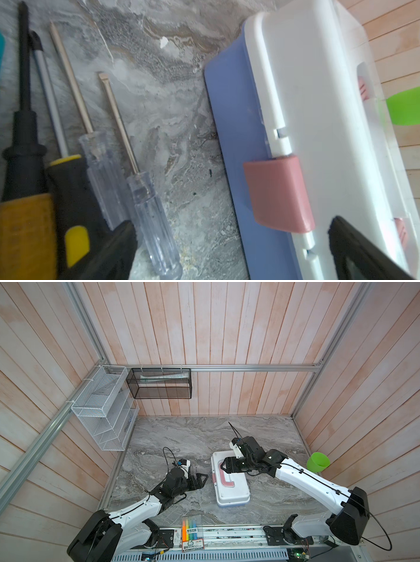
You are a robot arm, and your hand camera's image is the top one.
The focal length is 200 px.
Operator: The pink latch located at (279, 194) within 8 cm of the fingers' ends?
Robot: yes
